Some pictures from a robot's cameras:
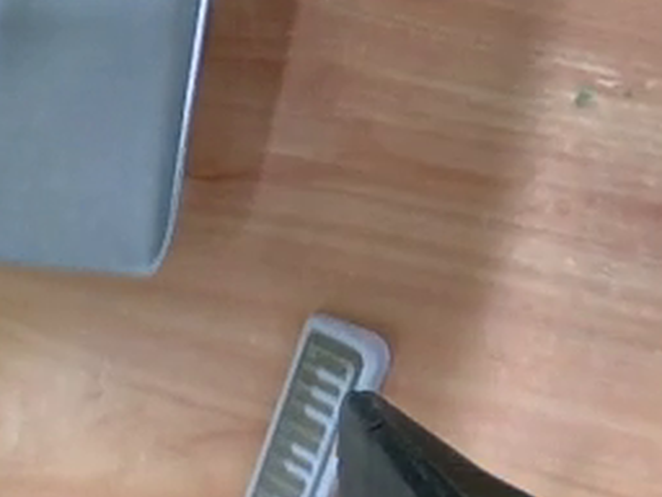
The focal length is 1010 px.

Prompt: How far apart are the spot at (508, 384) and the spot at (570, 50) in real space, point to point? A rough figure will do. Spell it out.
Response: eight centimetres

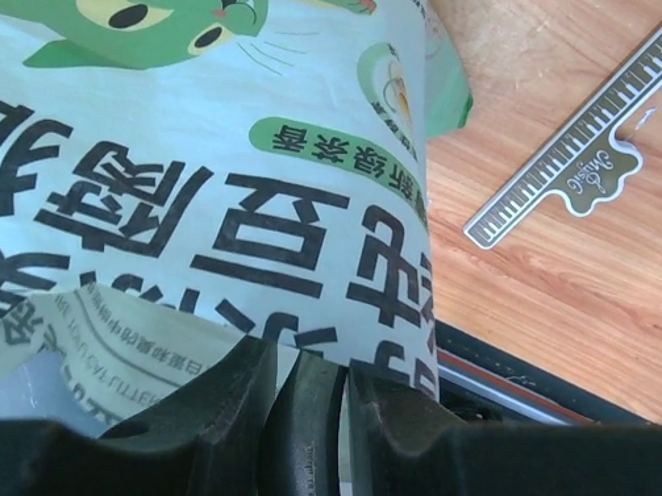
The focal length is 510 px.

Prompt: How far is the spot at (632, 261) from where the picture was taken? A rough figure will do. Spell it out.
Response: thirty-two centimetres

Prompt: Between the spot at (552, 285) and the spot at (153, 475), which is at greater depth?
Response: the spot at (552, 285)

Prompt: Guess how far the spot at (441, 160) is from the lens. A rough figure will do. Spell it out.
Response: thirty-one centimetres

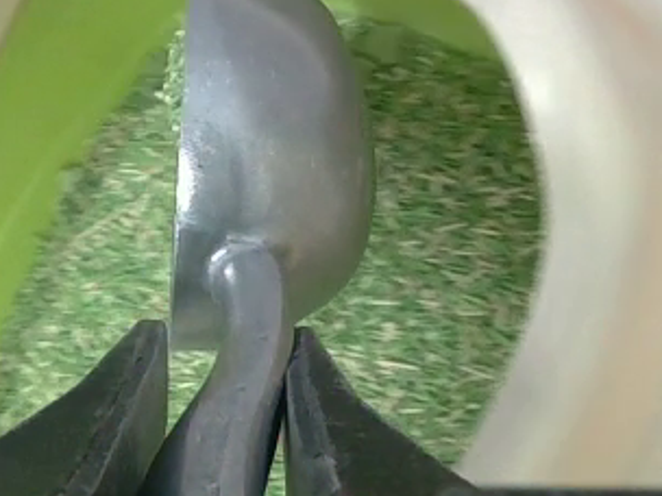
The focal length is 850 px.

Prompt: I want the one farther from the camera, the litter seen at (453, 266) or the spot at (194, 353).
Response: the litter seen at (453, 266)

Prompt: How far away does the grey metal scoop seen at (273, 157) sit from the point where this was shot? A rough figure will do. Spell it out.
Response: fifteen centimetres

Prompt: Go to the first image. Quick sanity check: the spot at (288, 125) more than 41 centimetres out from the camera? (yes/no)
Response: no

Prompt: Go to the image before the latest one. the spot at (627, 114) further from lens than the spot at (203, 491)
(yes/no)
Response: yes

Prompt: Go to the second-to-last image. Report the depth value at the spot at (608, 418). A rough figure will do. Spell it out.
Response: forty-one centimetres

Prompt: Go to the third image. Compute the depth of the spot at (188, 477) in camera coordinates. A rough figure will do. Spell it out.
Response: ten centimetres

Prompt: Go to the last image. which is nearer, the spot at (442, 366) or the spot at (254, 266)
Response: the spot at (254, 266)

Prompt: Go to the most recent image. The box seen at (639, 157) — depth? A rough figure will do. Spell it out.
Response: sixteen centimetres

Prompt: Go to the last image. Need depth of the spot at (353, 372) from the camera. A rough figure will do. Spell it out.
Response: thirty centimetres

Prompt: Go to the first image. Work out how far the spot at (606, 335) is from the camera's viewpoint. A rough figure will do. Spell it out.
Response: twenty-four centimetres

